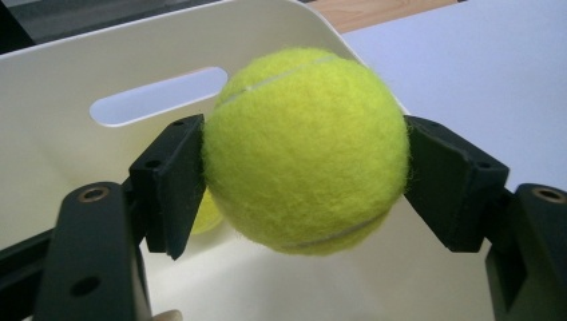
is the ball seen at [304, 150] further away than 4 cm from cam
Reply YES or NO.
YES.
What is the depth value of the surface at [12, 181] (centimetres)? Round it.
Roughly 16 cm from the viewpoint.
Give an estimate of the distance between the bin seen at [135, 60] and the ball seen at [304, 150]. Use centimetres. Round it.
Straight line: 12 cm.
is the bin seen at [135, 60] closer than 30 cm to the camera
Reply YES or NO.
YES.
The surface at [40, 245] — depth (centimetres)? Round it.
Depth: 7 cm.
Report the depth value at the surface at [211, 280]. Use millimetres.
Close to 222 mm.
